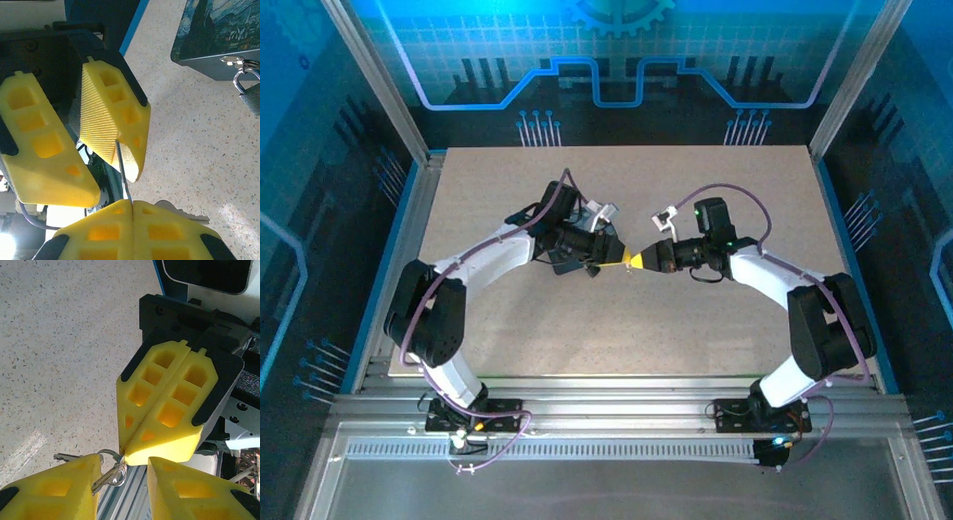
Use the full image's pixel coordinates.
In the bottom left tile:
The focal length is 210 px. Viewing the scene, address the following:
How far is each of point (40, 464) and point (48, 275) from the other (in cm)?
23.5

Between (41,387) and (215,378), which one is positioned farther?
(41,387)

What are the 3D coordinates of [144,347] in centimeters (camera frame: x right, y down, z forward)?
(0.8, -2.4, 11.8)

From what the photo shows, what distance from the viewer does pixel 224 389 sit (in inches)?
3.85

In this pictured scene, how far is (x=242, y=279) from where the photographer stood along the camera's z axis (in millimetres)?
90

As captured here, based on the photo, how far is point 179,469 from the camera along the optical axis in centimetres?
7.7

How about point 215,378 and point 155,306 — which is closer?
point 215,378

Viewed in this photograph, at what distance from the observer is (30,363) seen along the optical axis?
0.236 metres

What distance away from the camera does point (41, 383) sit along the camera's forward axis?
0.247 m

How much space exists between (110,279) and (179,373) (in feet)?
1.121

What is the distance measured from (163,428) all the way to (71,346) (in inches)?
9.07

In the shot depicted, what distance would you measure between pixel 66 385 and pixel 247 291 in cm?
22.6

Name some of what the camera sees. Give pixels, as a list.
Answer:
- thin wire ring (107,451)
- key (70,457)

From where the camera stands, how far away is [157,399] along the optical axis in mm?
103

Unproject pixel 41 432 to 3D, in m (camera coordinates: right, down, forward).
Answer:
(-0.104, 0.050, 0.242)

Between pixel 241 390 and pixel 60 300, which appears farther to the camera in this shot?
pixel 60 300

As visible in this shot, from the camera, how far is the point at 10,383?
21.5 centimetres

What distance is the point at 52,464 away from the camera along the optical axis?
9.88 inches
